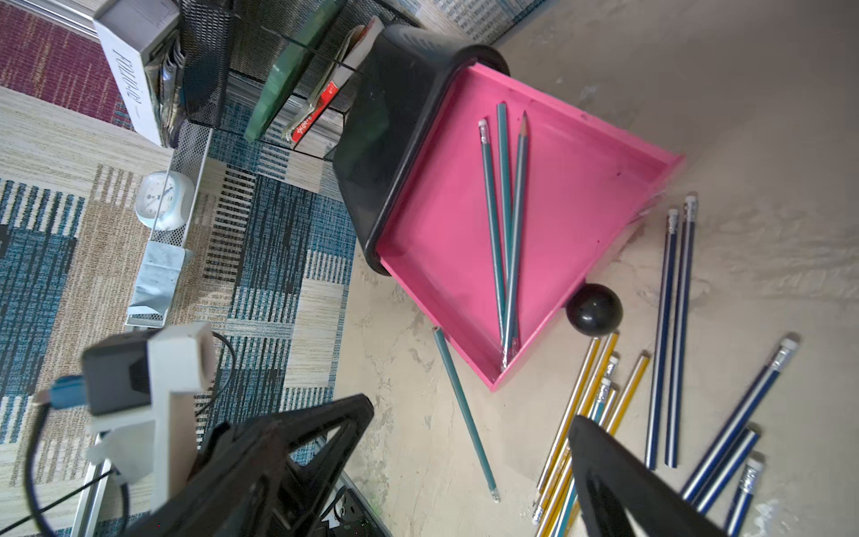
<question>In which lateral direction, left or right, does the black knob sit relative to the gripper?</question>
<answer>Right.</answer>
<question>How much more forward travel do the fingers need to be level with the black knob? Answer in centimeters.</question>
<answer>Approximately 9 centimetres.</answer>
